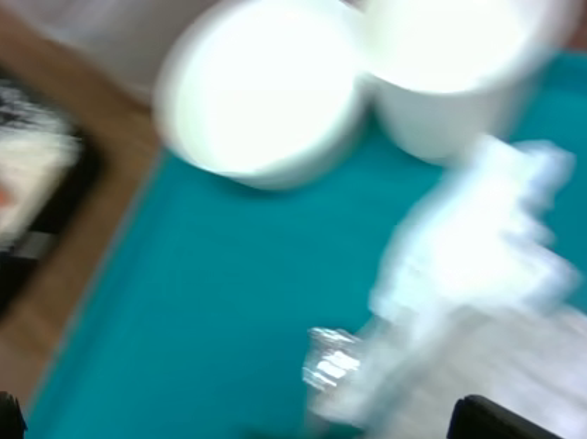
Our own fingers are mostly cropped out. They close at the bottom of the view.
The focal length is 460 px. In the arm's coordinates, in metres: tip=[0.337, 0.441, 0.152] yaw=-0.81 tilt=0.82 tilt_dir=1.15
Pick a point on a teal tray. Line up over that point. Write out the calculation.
Teal tray: at (244, 265)
Spot straight below the gripper: (348, 407)
Gap right in the image ~ -0.057 m
Gap up in the image ~ 0.081 m
Image right, in the arm's axes = (cos(yaw), sin(yaw)) = (cos(-0.81), sin(-0.81)) = (0.689, -0.724)
Image up, in the arm's axes = (-sin(yaw), cos(yaw)) = (0.724, 0.689)
Move = gap right * image right + gap up * image up = -0.057 * (0.689, -0.724) + 0.081 * (0.724, 0.689) = (0.019, 0.097) m
Target = tip + move = (0.337, 0.441) + (0.019, 0.097) = (0.356, 0.538) m
Distance to move = sqrt(0.019**2 + 0.097**2) = 0.099 m
Lined up before moving (within 0.02 m)? 0.099 >= 0.02, so no
